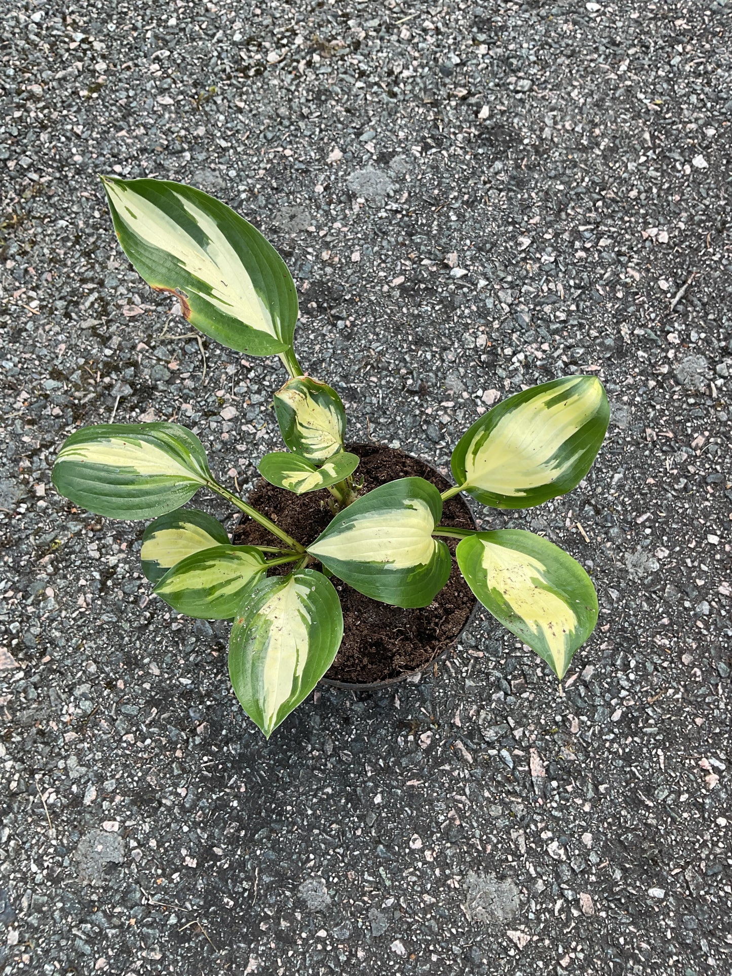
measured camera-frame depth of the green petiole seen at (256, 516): 26 in
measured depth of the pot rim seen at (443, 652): 28 in
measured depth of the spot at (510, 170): 37 in
